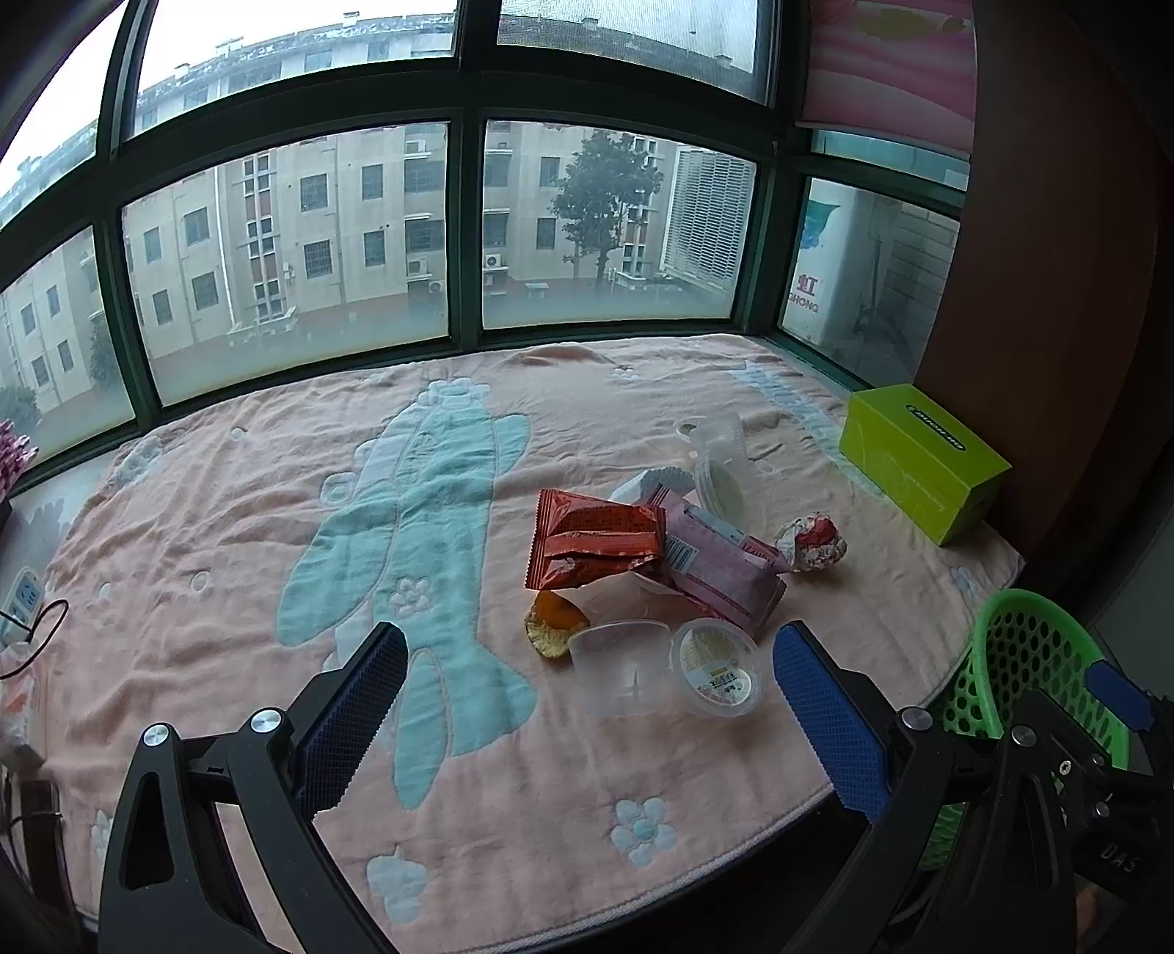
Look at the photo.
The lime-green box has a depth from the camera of 39cm.
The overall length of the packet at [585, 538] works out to 9cm.
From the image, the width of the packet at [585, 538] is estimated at 6cm.
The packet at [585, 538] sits 31cm from the camera.
